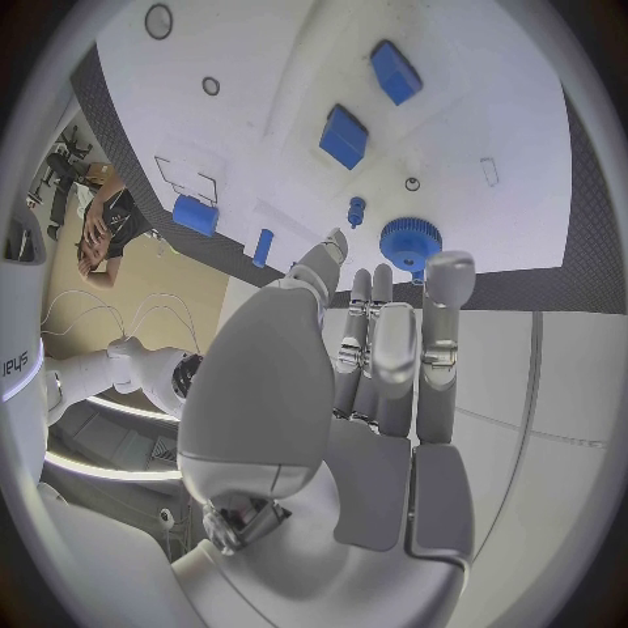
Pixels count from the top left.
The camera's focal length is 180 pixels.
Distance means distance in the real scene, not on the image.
the point at <387, 149> to the point at <330, 211> dist: 84 millimetres.
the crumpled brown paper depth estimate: Crumpled brown paper not visible.
nearer item, the point at <244, 203> vs the blue gear-like disc: The blue gear-like disc.
